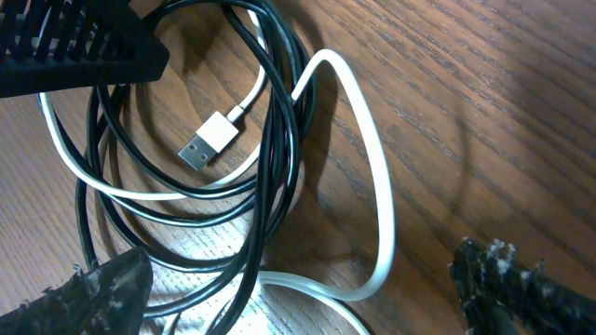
Q: How far must the end effector move forward until its tips are level with the USB plug near (218, 131)? A rough figure will do. Answer in a sentence.
A: The along-axis distance from the fingertips to the USB plug near (218, 131) works out to 6cm.
Q: In the gripper's own frame, what is the left/right and up/down move toward the USB plug near (218, 131)? A rough figure will do. Answer in a sentence.
A: Before approaching the USB plug near (218, 131), the arm must first move 4cm left and 3cm up.
